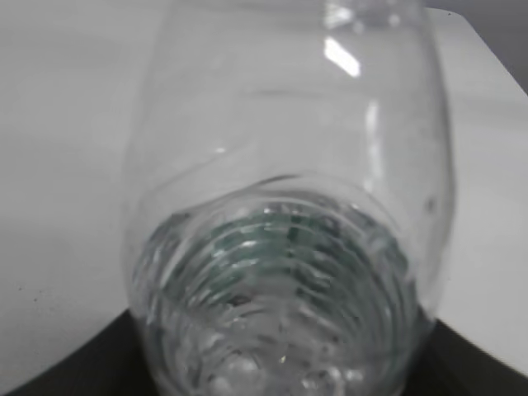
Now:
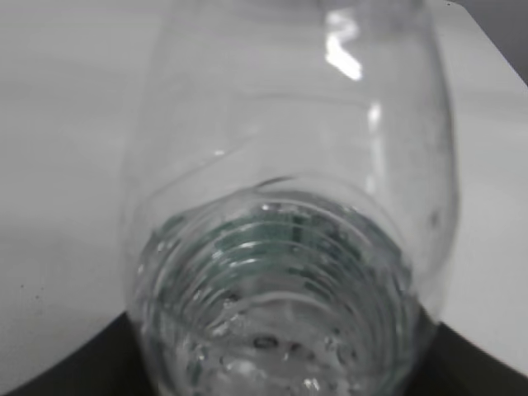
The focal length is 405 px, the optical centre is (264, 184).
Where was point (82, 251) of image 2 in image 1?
[81, 253]
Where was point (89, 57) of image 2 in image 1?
[91, 61]
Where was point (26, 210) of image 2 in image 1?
[26, 212]
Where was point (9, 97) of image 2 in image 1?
[10, 100]
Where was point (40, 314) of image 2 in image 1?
[39, 317]
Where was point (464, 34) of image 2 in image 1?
[463, 42]
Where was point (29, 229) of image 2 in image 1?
[28, 231]
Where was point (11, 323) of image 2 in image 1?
[9, 325]
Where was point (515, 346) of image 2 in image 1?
[516, 352]
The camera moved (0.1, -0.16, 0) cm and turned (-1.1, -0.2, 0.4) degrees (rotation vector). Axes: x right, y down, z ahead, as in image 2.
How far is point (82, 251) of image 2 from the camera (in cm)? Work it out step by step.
Match in image 1: (81, 253)
Lens distortion: small
Corrected for the turn = (81, 253) rotated by (1.1, 0.2, -0.4) degrees = (84, 246)
Disparity in y = 246 - 251 = -5 px, too small to triangulate
Estimated depth: about 17.0 cm
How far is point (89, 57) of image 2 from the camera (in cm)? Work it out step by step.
Match in image 1: (91, 61)
Lens distortion: small
Corrected for the turn = (91, 61) rotated by (1.1, 0.2, -0.4) degrees = (91, 54)
Disparity in y = 54 - 57 = -3 px, too small to triangulate
Estimated depth: about 28.3 cm
